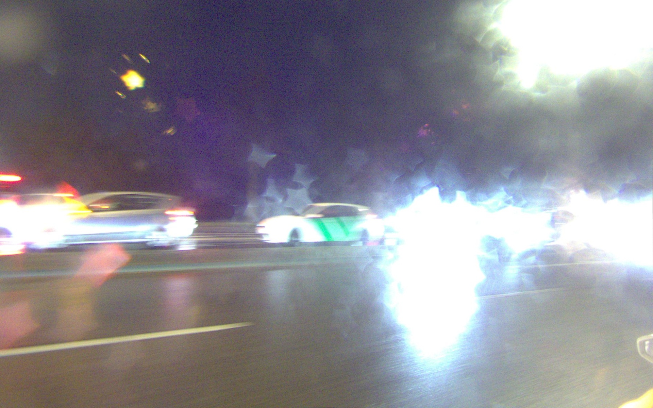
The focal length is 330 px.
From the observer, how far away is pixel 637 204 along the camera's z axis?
5499cm

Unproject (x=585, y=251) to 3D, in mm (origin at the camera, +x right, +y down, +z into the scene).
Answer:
(8924, 1494, 11672)

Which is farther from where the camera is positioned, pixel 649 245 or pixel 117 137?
pixel 117 137

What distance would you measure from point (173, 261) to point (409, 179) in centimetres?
3527

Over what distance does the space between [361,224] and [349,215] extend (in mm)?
569

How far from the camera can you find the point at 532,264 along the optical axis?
874 centimetres

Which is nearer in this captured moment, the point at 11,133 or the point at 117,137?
the point at 11,133

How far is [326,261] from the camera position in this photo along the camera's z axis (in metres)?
8.08

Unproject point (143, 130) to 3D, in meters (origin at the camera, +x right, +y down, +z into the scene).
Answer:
(-18.62, -7.33, 33.50)

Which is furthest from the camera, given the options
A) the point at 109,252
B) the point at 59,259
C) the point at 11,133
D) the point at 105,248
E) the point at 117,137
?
the point at 117,137

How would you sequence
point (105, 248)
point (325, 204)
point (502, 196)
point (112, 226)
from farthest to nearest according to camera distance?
point (502, 196) → point (325, 204) → point (112, 226) → point (105, 248)

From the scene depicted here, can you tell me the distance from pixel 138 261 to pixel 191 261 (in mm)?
991

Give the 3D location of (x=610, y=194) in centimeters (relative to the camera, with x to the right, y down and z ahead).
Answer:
(4552, -180, 5409)

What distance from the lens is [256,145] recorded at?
72.3ft

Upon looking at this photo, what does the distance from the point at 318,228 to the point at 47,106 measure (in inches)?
1517

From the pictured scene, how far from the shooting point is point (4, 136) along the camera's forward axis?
25.9m

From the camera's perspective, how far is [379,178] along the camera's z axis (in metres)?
28.3

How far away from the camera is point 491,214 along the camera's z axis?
49.3 feet

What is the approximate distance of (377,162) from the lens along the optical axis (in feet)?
88.3

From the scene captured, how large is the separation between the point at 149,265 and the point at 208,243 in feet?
11.7

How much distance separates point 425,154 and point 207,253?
116 feet

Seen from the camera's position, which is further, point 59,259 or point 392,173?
point 392,173

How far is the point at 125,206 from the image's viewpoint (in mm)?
9173
